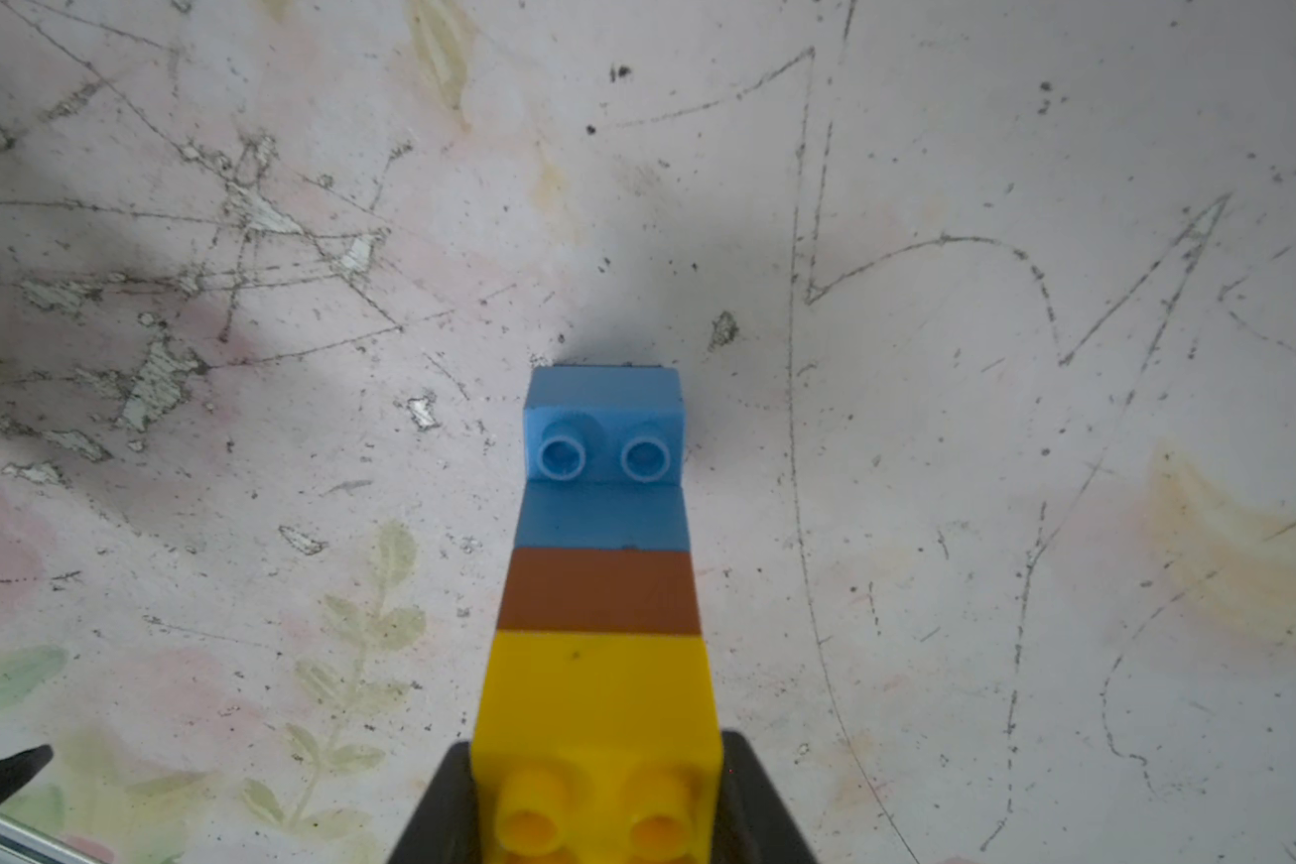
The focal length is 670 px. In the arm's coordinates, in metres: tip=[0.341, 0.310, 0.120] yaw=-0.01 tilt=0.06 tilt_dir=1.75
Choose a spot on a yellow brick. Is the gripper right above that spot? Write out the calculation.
Yellow brick: at (600, 701)
Going straight down, the gripper lands at: (590, 780)
Gap right in the image ≈ 0.002 m
Gap up in the image ≈ 0.014 m
Image right, in the arm's axes = (cos(yaw), sin(yaw)) = (cos(-0.01), sin(-0.01)) = (1.000, -0.010)
Image up, in the arm's axes = (-sin(yaw), cos(yaw)) = (0.010, 1.000)
Move = gap right × image right + gap up × image up = 0.002 × (1.000, -0.010) + 0.014 × (0.010, 1.000) = (0.002, 0.014) m
Target = tip + move = (0.341, 0.310) + (0.002, 0.014) = (0.343, 0.324) m
Length of the move = √(0.002² + 0.014²) = 0.014 m
Lined up (within 0.02 m)? 0.014 < 0.02, so yes
